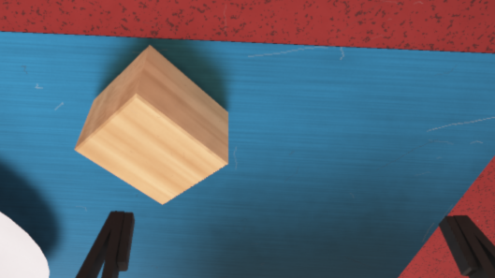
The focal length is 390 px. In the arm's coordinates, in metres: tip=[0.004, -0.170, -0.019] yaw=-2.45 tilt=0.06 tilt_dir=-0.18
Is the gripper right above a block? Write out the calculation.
Block: pixel (155, 129)
Where the gripper would land: (267, 70)
Offset right in the picture ≈ -0.042 m
Offset up in the picture ≈ -0.004 m
Picture right, in the arm's axes = (cos(yaw), sin(yaw)) = (cos(-2.45), sin(-2.45)) = (-0.770, -0.638)
Picture up, in the arm's axes = (-sin(yaw), cos(yaw)) = (0.638, -0.770)
Move = offset right × picture right + offset up × picture up = -0.042 × (-0.770, -0.638) + (-0.004) × (0.638, -0.770) = (0.030, 0.030) m
Goal = tip + move = (0.004, -0.170) + (0.030, 0.030) = (0.034, -0.140) m
Distance to move = √(0.030² + 0.030²) = 0.042 m
Lined up (within 0.02 m)? 0.042 ≥ 0.02, so no
